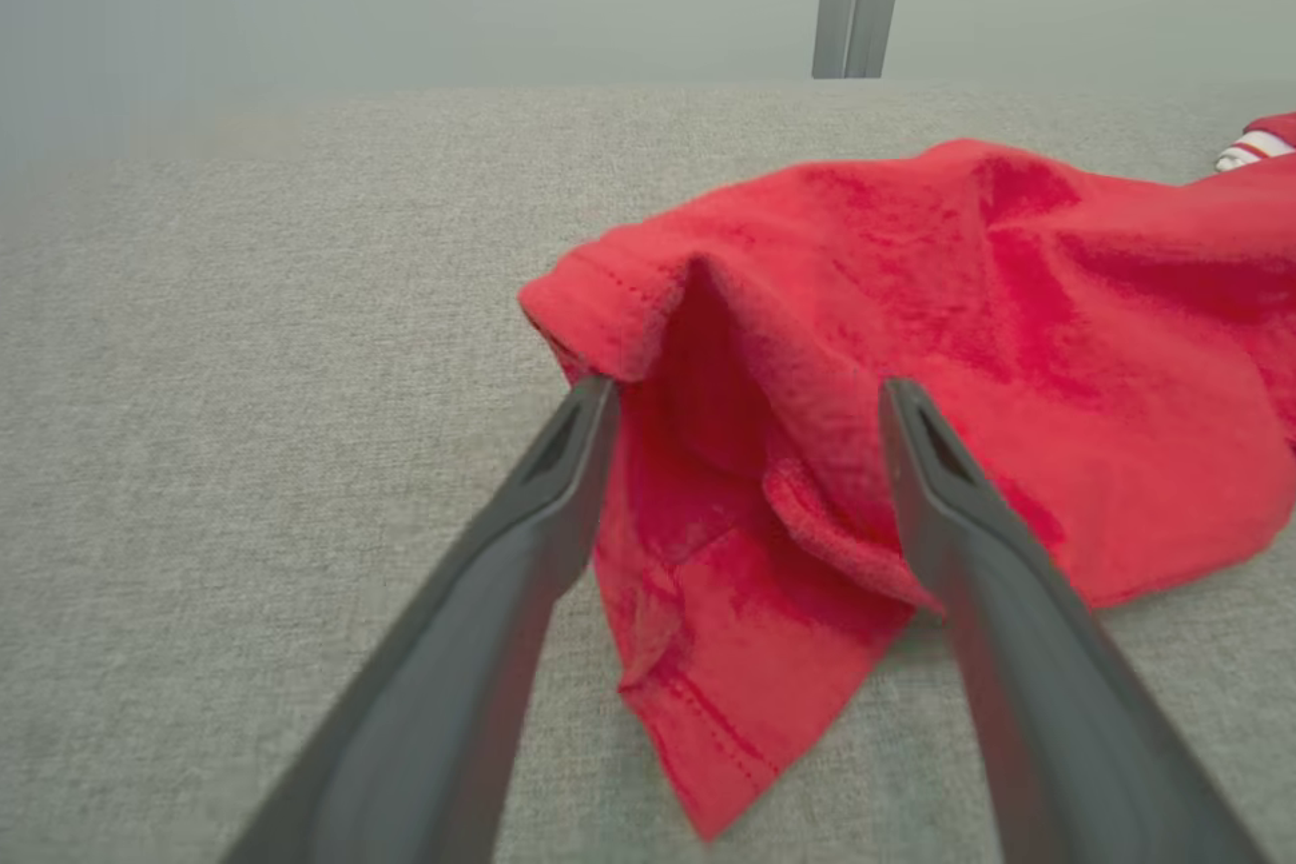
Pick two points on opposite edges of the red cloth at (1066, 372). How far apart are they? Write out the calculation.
True size ≈ 12.3 cm
Edge pixels: (954, 143), (1170, 585)
Apparent size = √((1170 − 954)² + (585 − 143)²) = 492 px
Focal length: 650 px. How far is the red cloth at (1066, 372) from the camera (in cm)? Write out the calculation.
Distance from the camera = focal length × true size / apparent size = 650 × 12.3 / 492 = 16.3 cm
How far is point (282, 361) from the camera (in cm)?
19.8
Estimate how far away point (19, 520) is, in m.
0.160
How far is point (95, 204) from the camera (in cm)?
27.1
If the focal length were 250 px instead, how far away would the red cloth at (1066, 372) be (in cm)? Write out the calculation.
Distance from the camera = focal length × true size / apparent size = 250 × 12.3 / 492 = 6.2 cm
